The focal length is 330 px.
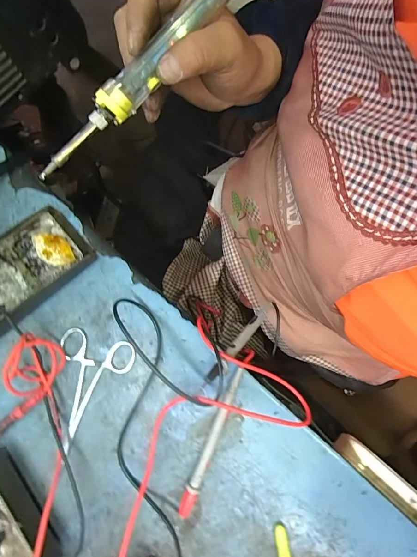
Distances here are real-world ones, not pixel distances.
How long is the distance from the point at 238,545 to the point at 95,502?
13.1 centimetres

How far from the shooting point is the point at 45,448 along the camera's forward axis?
0.332 meters

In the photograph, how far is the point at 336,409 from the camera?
663mm

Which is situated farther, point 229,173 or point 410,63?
point 229,173

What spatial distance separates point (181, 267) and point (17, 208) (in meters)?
0.229

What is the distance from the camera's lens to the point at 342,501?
30.9 cm

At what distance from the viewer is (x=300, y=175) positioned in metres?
0.253

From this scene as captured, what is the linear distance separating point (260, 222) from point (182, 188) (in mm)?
233

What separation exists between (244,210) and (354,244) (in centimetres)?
17.3

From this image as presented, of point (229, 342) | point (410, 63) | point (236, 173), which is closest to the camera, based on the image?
point (410, 63)

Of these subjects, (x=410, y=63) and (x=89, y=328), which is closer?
(x=410, y=63)

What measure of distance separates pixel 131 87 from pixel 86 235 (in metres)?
0.158

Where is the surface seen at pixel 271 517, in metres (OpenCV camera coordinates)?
(0.058, 0.206, 0.311)

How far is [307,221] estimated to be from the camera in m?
0.260

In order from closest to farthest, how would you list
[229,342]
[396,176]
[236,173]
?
[396,176] → [236,173] → [229,342]

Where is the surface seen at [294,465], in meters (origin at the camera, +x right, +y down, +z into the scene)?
(0.081, 0.167, 0.315)

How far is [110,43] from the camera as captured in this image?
1196mm

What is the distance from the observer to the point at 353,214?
0.215 metres

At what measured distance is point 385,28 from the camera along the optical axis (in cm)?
16.1

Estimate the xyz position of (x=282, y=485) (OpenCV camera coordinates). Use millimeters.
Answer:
(70, 182, 314)

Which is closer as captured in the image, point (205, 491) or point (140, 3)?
point (140, 3)

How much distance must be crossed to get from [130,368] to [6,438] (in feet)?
0.398

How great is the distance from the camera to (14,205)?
36.0 cm
